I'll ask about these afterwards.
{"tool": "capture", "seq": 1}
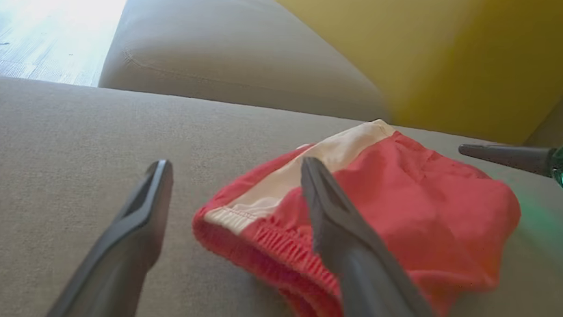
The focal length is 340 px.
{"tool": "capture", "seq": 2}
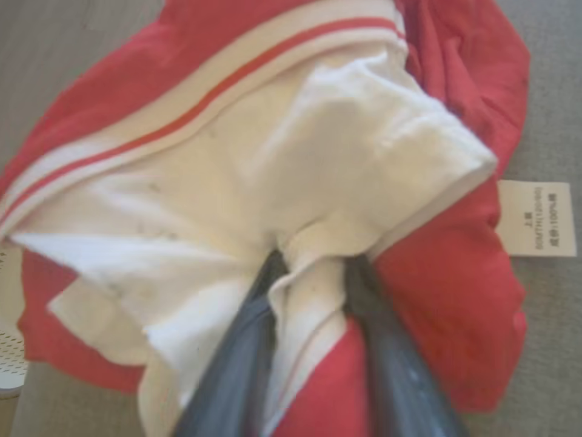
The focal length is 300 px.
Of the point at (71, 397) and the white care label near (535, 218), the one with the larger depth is the point at (71, 397).
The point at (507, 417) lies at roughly 8.3 centimetres from the camera.
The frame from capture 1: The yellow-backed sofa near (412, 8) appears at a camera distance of 75.7 centimetres.
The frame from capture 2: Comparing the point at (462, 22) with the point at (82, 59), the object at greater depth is the point at (82, 59).
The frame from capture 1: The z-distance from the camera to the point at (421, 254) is 19.3 centimetres.
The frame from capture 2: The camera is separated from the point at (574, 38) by 10.9 centimetres.
